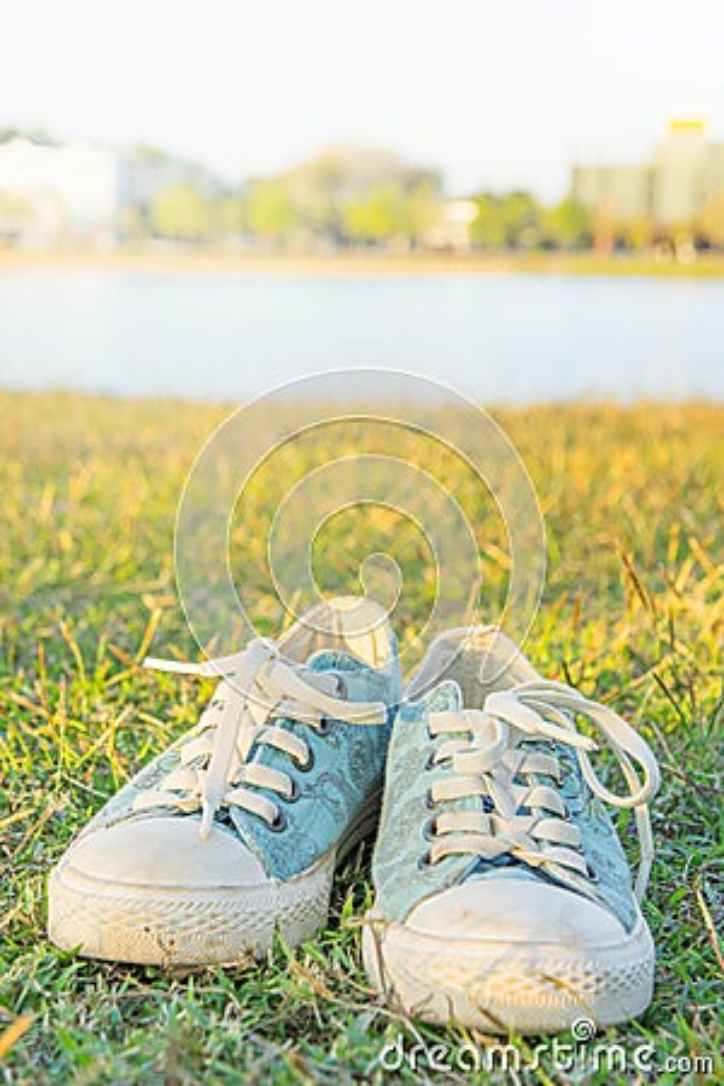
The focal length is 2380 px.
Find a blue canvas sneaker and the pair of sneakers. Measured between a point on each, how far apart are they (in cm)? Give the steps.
Blue canvas sneaker: at (508, 850), depth ≈ 85.9 cm
Pair of sneakers: at (440, 850), depth ≈ 86.0 cm
Offset in the image plane ≈ 2.4 cm
Depth offset = 86.0 - 85.9 = 0.1 cm
Distance = sqrt(offset in the image plane^2 + depth offset^2) = sqrt(2.4^2 + 0.1^2) = 2.4 cm
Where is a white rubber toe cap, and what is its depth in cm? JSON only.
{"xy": [515, 915], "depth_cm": 82.4}
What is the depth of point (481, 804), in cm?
88.1
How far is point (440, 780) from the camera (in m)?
0.89
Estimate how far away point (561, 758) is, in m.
0.93
